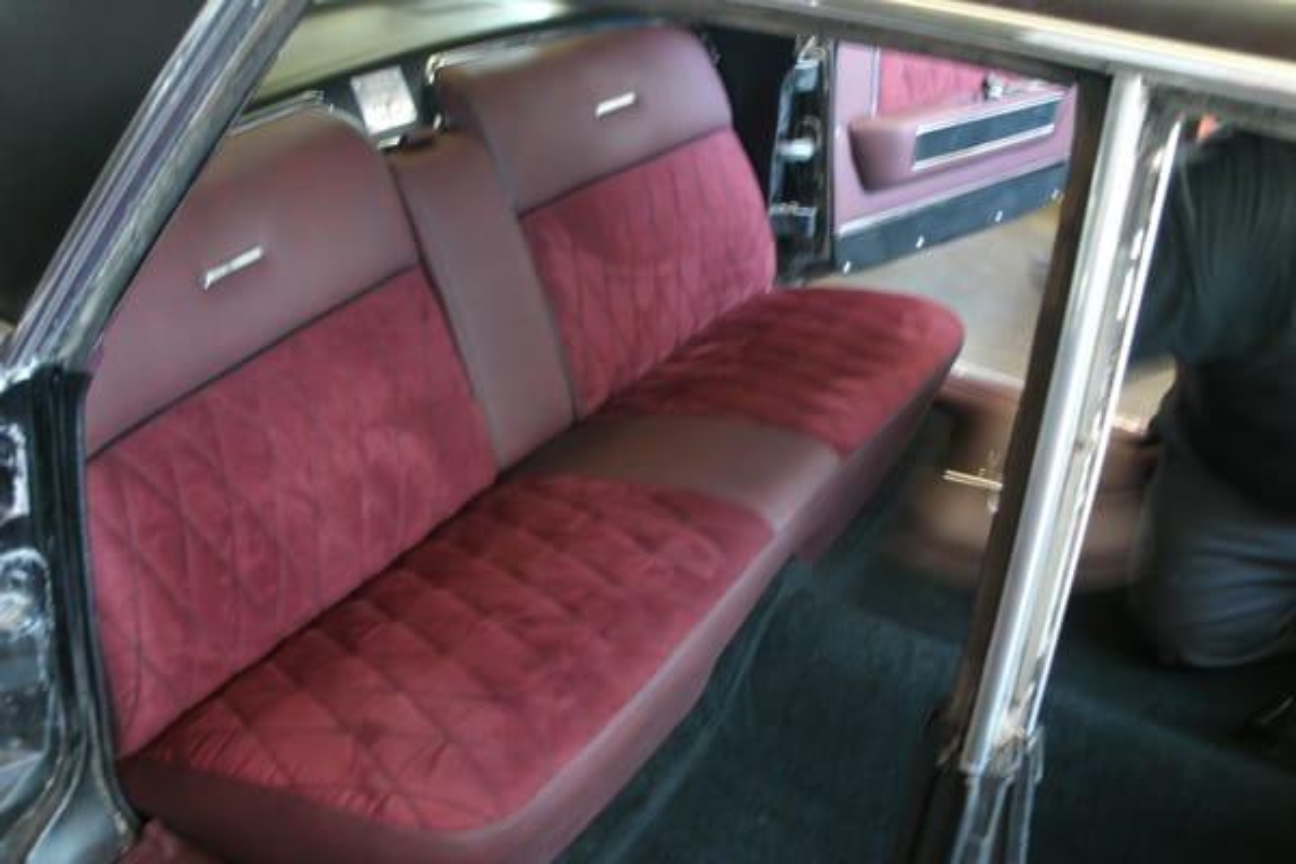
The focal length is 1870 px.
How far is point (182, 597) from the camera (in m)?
1.634
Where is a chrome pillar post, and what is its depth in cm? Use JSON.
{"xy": [1076, 417], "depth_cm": 113.5}
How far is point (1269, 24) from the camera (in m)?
1.074
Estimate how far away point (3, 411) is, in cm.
136.4
